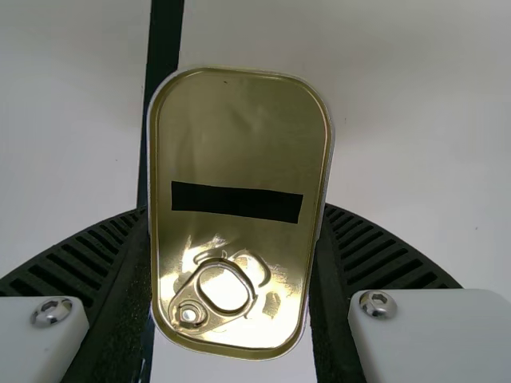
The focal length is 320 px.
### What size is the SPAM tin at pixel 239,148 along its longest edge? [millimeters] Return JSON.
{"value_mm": 93}

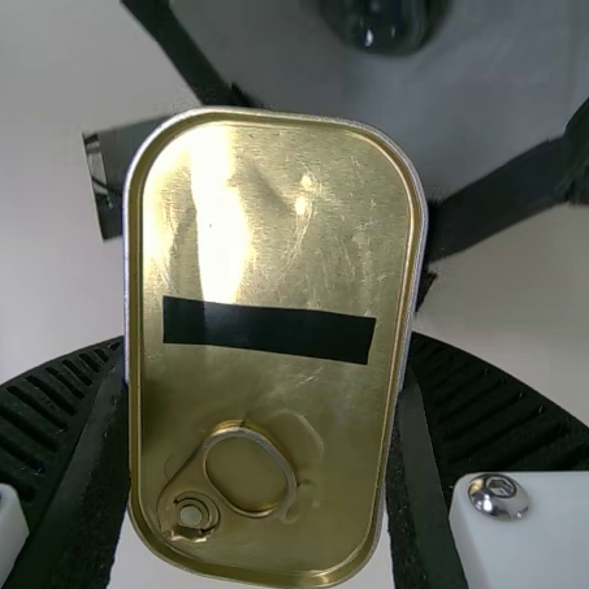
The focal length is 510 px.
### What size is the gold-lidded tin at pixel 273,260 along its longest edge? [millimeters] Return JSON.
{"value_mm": 93}

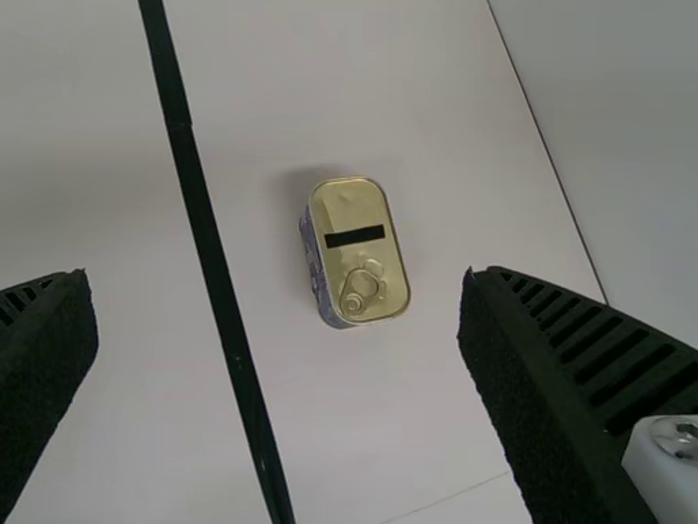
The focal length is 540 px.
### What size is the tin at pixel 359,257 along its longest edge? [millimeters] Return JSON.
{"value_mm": 101}

